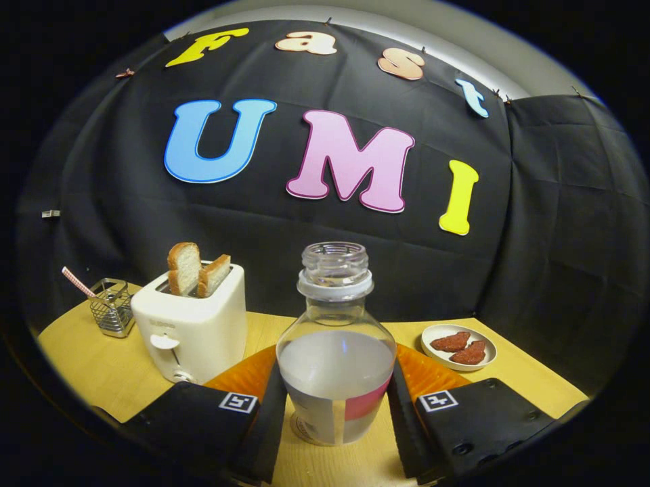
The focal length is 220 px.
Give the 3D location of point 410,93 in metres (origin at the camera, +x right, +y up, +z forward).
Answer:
(0.296, 0.641, 0.582)

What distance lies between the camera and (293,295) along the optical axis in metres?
0.587

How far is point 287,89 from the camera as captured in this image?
0.495 m

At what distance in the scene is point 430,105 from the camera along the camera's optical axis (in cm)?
60.4

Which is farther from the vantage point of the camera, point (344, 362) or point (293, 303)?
point (293, 303)

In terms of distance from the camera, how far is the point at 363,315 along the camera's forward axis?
0.101 m

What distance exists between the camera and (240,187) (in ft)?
1.687

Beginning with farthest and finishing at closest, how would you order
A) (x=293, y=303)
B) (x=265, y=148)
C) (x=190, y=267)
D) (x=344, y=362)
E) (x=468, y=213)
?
(x=468, y=213)
(x=293, y=303)
(x=265, y=148)
(x=190, y=267)
(x=344, y=362)

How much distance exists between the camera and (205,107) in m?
0.449

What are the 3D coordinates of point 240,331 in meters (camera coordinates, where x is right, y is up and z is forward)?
(-0.151, -0.174, 0.343)

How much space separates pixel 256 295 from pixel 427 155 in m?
0.716

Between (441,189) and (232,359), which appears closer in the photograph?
(232,359)

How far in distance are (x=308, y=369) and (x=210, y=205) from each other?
53.6 cm

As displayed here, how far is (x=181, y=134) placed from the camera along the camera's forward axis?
0.448 metres

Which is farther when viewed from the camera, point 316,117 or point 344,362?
point 316,117

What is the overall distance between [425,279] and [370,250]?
0.818 ft

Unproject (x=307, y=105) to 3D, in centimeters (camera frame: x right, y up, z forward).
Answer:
(-5.7, 45.5, 51.7)

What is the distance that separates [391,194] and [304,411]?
24.02 inches

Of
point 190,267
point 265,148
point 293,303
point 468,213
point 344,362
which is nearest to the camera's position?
point 344,362

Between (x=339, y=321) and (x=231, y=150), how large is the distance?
0.568m

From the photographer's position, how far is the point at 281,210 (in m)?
0.544

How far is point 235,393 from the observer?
65 mm

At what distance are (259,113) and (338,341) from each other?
0.639m
